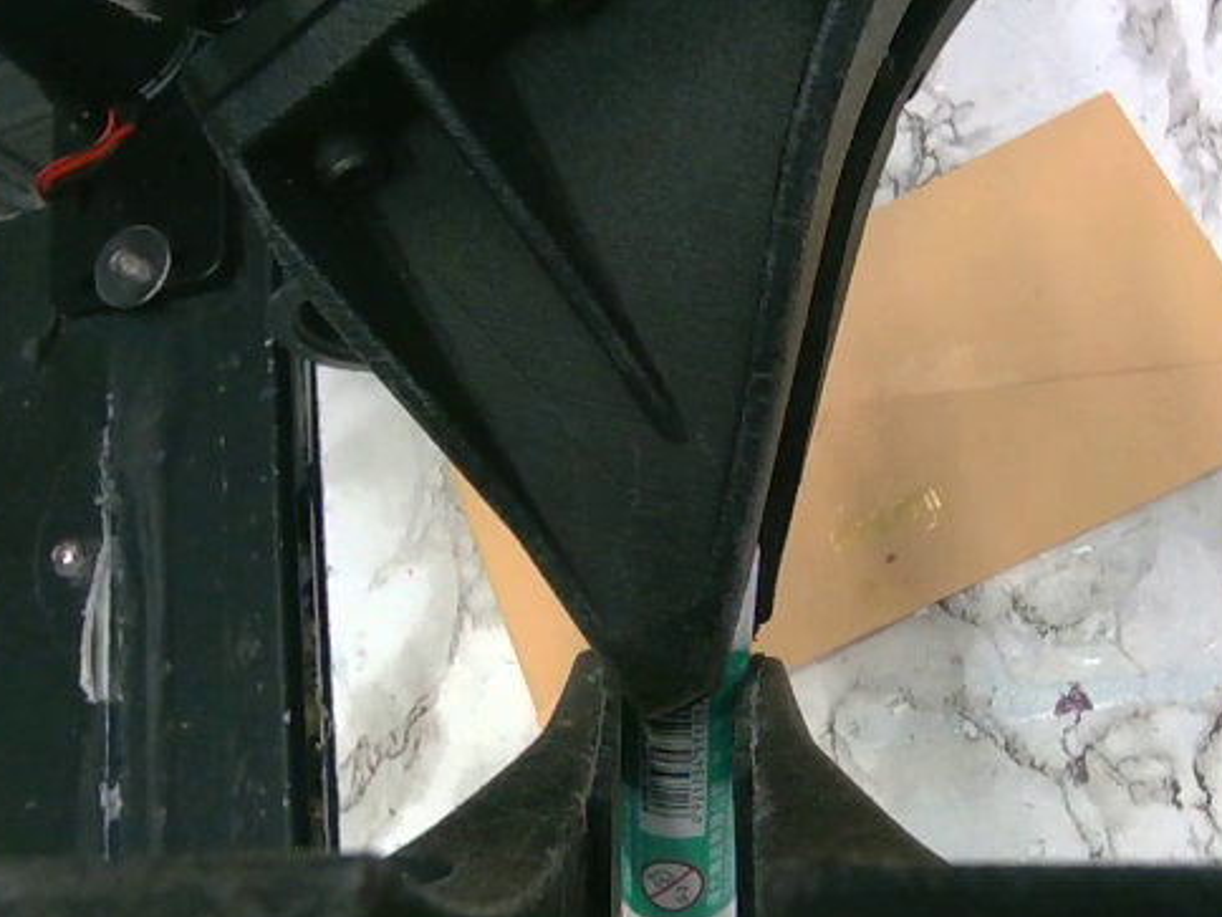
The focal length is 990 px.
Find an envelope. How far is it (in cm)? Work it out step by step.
Location: (1054, 354)
Opposite edges: (886, 207), (1048, 547)
Size in the image = sqrt((1048 - 886)**2 + (547 - 207)**2) = 377 px
True size ~ 10.8 cm
Depth = focal length * true size / size in the image = 990 * 10.8 / 377 = 28.4 cm
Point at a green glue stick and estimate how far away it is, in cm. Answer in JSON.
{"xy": [677, 857], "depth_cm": 12.3}
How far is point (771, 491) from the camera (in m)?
0.135
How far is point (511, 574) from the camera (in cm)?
28.9
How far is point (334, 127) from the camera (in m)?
0.100
